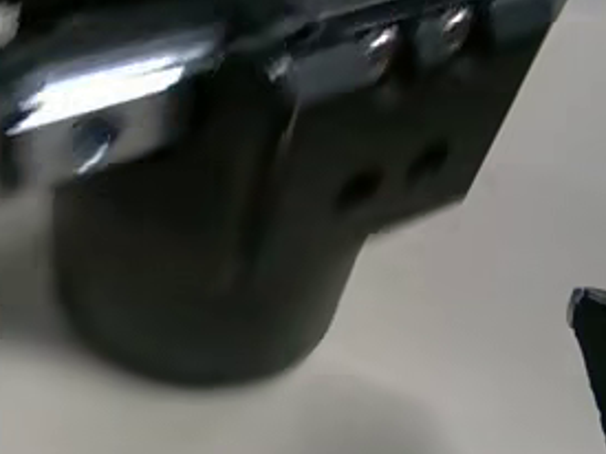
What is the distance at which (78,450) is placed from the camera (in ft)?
0.39

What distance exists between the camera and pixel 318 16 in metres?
0.08

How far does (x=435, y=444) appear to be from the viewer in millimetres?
132

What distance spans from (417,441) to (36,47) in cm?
8.3

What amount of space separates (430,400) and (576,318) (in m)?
0.04

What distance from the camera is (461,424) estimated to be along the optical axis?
13.5cm

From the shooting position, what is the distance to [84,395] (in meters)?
0.13

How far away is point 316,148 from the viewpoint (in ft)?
0.30

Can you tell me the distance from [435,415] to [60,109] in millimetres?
83

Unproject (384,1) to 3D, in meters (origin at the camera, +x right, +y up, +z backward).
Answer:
(0.008, 0.022, -0.088)

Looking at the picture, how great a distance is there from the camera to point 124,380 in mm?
130

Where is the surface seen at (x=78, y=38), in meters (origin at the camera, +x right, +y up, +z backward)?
(-0.021, 0.018, -0.081)

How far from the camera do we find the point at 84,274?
122 mm

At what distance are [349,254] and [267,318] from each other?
1.4cm

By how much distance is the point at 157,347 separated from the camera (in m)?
0.12

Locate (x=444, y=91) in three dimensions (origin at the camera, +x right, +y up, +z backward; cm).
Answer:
(1.5, 1.5, -9.7)

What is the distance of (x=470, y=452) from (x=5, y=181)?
0.280 ft
